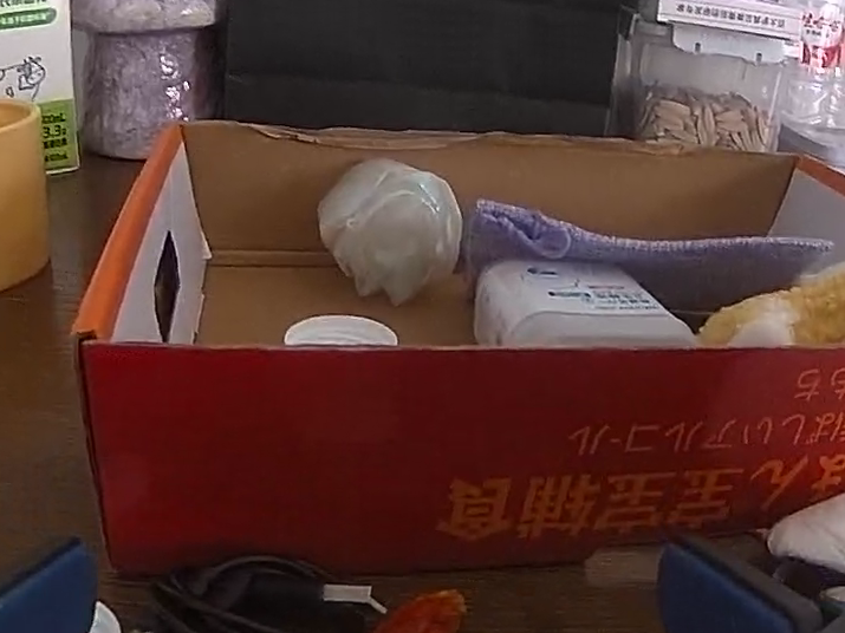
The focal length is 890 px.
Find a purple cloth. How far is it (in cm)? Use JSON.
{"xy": [634, 256], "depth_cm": 32.2}
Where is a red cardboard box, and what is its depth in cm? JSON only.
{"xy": [572, 448], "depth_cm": 21.3}
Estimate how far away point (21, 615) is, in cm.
10.6
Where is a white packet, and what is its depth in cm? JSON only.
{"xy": [572, 304], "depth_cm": 29.1}
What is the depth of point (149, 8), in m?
0.536
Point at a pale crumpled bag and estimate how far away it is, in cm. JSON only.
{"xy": [390, 227], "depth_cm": 36.2}
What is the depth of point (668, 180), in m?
0.427
